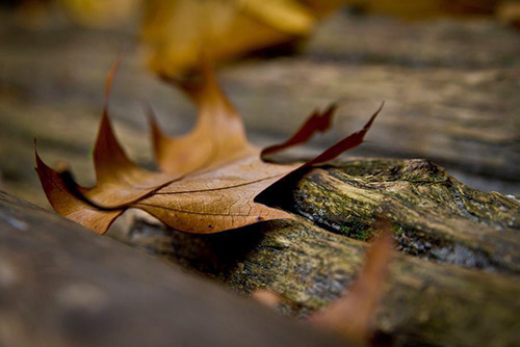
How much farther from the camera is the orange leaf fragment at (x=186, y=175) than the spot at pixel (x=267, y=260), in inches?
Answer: 1.3 inches
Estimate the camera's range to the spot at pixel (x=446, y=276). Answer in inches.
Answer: 6.0 inches
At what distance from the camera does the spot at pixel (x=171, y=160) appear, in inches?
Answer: 10.1 inches
